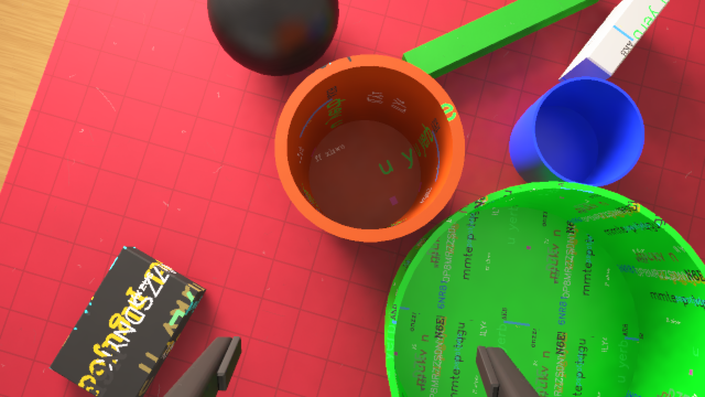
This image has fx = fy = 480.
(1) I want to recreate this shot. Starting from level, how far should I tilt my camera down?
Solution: 84 deg
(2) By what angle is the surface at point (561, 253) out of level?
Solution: 0 deg
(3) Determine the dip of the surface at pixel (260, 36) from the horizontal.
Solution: 50 deg
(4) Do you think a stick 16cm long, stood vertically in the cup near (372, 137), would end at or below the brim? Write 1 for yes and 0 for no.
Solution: 0
